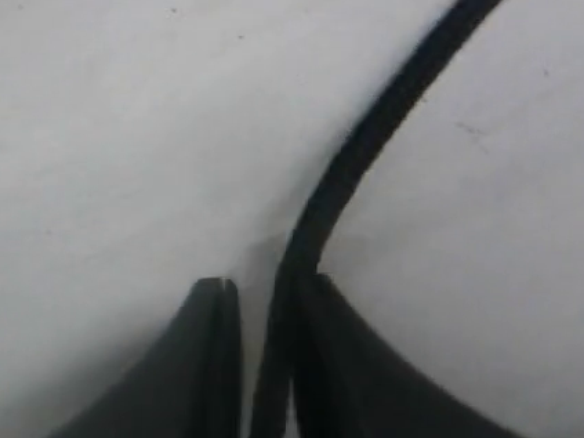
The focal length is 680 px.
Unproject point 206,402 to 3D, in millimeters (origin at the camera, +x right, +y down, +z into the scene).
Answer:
(-10, 21, 78)

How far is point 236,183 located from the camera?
0.15 meters

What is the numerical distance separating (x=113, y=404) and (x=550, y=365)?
10.5cm

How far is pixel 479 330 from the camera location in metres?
0.15

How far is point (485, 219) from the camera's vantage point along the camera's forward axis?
0.488 ft

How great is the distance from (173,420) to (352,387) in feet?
0.07

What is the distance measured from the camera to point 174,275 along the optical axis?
0.496 feet

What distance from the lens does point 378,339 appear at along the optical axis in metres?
0.10

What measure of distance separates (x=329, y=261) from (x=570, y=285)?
0.167 feet

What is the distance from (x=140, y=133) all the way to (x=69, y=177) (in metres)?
0.02

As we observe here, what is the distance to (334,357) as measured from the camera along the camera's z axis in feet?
0.29

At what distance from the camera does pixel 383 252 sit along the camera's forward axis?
0.491ft

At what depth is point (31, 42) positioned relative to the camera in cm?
15.0

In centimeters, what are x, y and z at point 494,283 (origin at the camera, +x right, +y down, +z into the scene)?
(4.3, 1.4, 14.9)

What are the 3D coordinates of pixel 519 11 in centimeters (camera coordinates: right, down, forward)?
(4.9, -4.5, 14.7)

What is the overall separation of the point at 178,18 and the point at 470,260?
83 millimetres

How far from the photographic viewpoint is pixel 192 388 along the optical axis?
8.0cm

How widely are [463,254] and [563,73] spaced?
0.04 m
